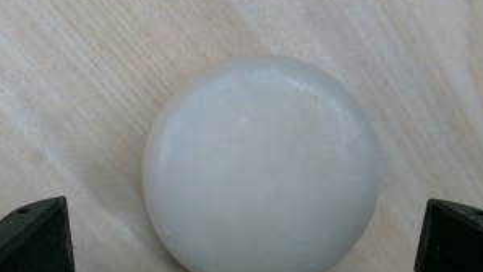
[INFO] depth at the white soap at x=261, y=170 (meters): 0.092
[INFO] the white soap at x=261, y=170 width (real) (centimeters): 6.5
